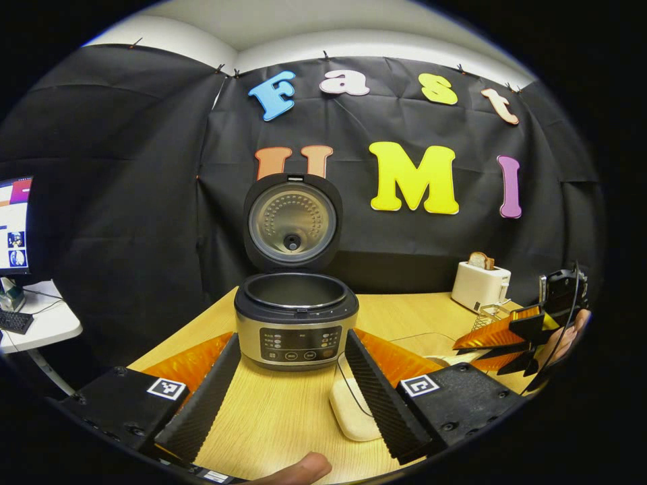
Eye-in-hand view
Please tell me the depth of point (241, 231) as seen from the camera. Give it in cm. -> Around 79 centimeters.
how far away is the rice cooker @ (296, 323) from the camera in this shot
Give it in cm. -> That's 27 centimeters.
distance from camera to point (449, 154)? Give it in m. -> I'd estimate 0.65 meters.
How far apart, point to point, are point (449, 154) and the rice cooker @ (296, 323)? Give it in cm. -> About 82 centimeters, straight-line.
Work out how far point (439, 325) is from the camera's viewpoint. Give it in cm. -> Depth: 49 centimeters.
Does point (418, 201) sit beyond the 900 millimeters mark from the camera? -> no
